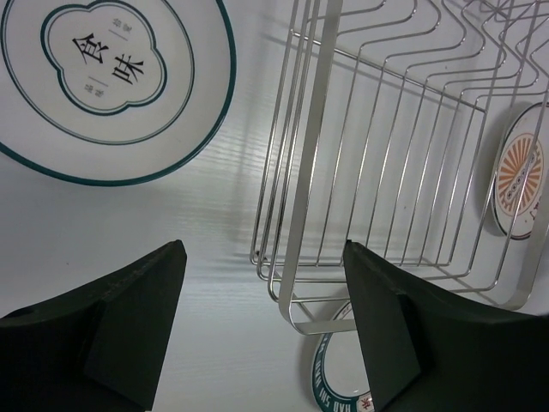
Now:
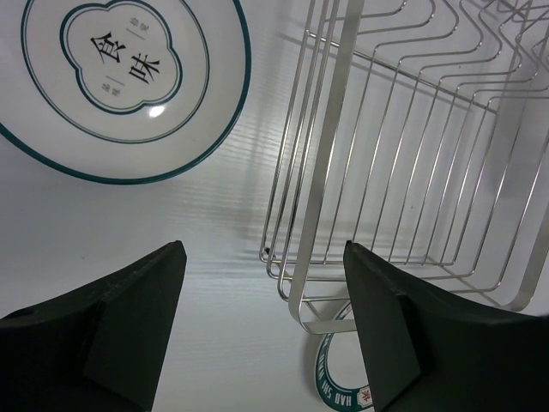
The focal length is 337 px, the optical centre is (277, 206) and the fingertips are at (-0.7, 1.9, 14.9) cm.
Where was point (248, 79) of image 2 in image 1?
[233, 79]
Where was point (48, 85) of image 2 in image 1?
[29, 86]
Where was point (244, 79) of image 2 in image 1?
[229, 79]
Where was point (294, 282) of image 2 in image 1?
[283, 283]
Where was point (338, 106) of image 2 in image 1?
[321, 105]
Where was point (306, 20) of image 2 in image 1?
[290, 19]
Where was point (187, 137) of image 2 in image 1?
[173, 138]
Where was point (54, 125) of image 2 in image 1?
[36, 126]
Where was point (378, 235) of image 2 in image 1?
[371, 237]
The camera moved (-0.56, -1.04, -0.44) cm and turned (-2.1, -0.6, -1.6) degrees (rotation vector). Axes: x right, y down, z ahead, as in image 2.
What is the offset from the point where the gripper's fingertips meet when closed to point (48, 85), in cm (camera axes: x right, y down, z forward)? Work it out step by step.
Same point in image 1: (29, 86)
Lens distortion: small
With the camera's turn undone = (29, 86) rotated by (2.1, 0.6, 1.6) degrees = (35, 66)
Shift in y = 66 - 85 = -19 px
Pixels from centre = 66 - 206 = -140 px
Depth = (focal length * move down - pixels from centre * move ahead) / shift = (337 * (-1.04) - (-140) * (-0.44)) / (-19) = (-350.48 - 61.6) / (-19) = -412.08 / (-19) = 21.7 cm
Right of the camera ~ -15.0 cm
Down from the camera ~ -7.9 cm
Offset = (right, down, depth) - fingertips = (-15.0, -7.9, 21.7) - (-0.7, 1.9, 14.9) = (-14.3, -9.8, 6.8) cm
Between the fingers? no
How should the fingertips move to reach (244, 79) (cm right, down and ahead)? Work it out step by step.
Same point in image 1: (229, 79)
Lens distortion: small
With the camera's turn undone = (229, 79) rotated by (2.1, 0.6, 1.6) degrees = (236, 64)
Shift in y = 64 - 79 = -15 px
Pixels from centre = 64 - 206 = -142 px
Depth = (focal length * move down - pixels from centre * move ahead) / shift = (337 * (-1.04) - (-142) * (-0.44)) / (-15) = (-350.48 - 62.48) / (-15) = -412.96 / (-15) = 27.5 cm
Right of the camera = (x - centre x) * depth / focal length = (244 - 277) * 27.5 / 337 = -2.7 cm
Down from the camera = (y - centre y) * depth / focal length = (79 - 206) * 27.5 / 337 = -10.4 cm
Offset = (right, down, depth) - fingertips = (-2.7, -10.4, 27.5) - (-0.7, 1.9, 14.9) = (-2.0, -12.3, 12.6) cm
Between the fingers? no
